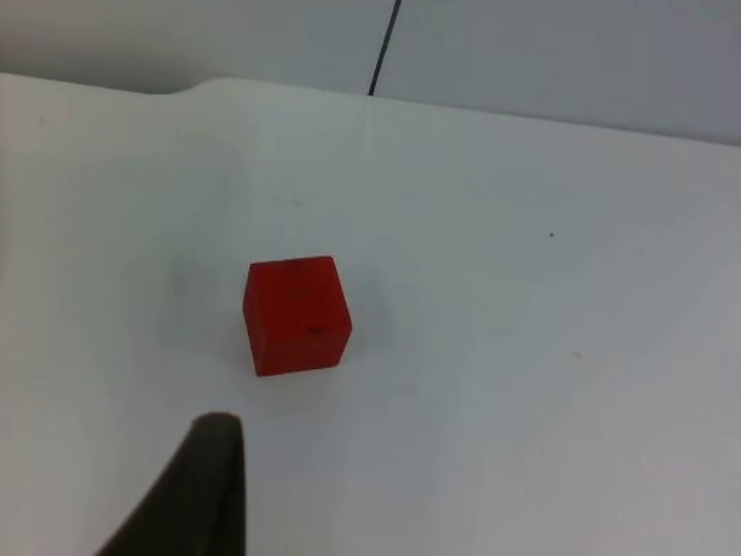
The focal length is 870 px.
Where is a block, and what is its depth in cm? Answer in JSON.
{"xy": [298, 315], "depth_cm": 47.8}
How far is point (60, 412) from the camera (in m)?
0.479
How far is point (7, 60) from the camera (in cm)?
64.9
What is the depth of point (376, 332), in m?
0.536
